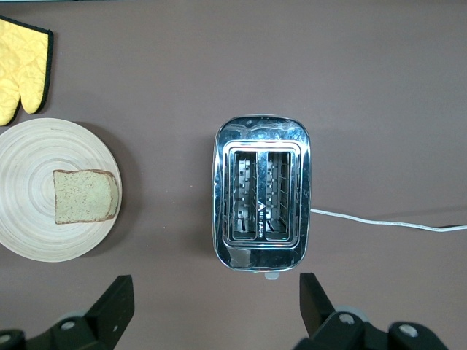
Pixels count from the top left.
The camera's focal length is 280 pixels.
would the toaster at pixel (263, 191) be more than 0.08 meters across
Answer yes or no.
Yes.
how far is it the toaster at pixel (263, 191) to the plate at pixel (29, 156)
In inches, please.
20 inches.
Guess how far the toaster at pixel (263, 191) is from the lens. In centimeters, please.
44 centimeters.
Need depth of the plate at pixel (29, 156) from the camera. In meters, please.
0.60 meters.
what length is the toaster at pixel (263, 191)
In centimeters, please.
24 centimeters.
